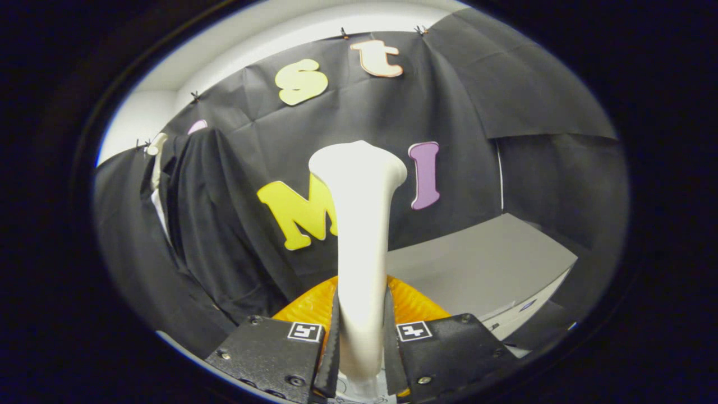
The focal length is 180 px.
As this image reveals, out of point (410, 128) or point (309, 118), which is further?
point (410, 128)

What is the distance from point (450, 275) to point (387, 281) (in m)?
0.283

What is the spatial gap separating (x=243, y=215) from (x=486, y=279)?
47.5 cm

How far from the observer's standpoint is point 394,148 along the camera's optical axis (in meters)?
0.644

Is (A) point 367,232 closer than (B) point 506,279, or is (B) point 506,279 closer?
(A) point 367,232

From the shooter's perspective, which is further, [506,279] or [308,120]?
[308,120]

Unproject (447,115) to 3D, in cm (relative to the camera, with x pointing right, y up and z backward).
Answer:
(35.2, 43.2, -60.9)

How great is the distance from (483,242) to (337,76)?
0.816 m

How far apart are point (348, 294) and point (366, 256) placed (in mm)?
34

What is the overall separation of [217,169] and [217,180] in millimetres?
25

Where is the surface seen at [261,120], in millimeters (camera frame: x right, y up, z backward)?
(-380, 355, -515)

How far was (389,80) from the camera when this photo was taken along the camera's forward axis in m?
0.534

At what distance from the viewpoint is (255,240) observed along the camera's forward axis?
0.270m

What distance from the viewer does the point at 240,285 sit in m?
0.229

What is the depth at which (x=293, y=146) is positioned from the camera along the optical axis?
56.4cm

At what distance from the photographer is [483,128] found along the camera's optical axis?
0.537 meters

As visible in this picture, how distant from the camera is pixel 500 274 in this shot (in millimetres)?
259

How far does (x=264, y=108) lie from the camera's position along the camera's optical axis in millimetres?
507

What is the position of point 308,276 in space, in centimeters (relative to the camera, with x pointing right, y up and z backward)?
(-24.3, -35.9, -70.8)

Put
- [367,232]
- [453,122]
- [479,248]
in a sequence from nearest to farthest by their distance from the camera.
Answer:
[367,232], [479,248], [453,122]

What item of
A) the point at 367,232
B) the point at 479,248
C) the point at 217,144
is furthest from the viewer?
the point at 479,248

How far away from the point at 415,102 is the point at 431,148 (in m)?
0.230

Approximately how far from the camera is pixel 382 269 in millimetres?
122
